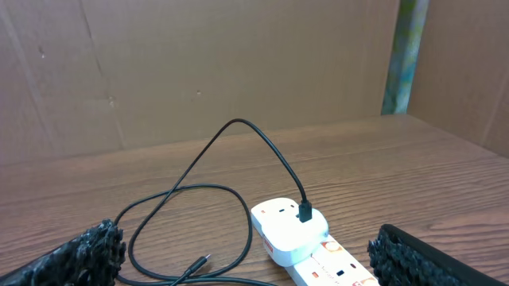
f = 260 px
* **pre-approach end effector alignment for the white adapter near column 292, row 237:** right 0.040 m and down 0.127 m
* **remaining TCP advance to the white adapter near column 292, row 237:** 0.127 m
